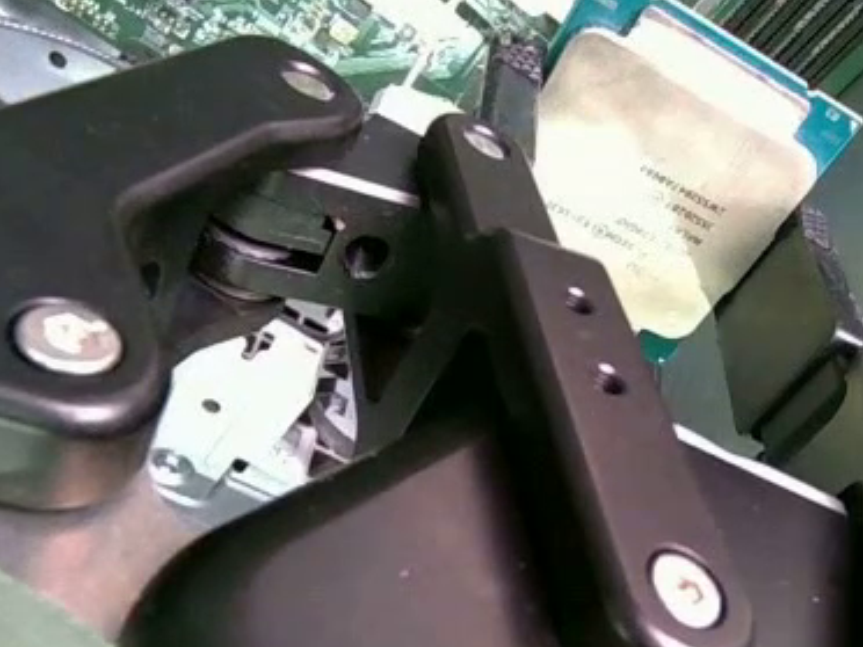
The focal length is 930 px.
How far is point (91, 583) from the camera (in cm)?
6.3
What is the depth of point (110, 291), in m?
0.064
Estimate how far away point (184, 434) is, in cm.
30.7
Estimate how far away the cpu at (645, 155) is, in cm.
14.1
